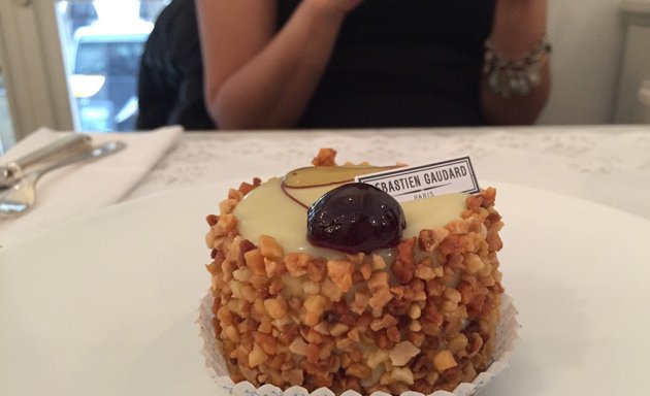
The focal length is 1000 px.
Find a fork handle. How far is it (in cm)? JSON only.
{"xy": [83, 157], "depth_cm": 71.6}
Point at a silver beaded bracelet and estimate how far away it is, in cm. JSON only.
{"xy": [514, 70], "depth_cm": 92.0}
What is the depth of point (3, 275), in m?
0.521
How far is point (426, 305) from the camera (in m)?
0.427
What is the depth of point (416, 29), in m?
0.950
